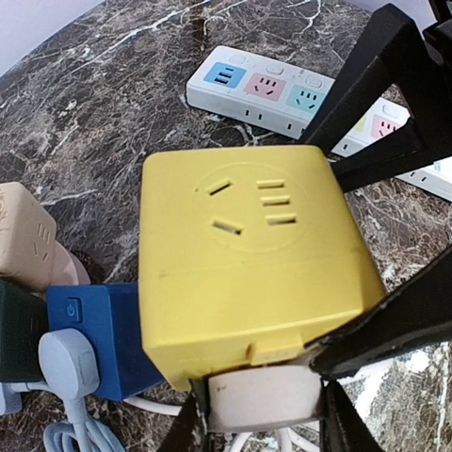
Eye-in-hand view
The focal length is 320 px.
- gripper centering move for the yellow cube socket at (255, 261): 0.2 inches left / 2.0 inches up.
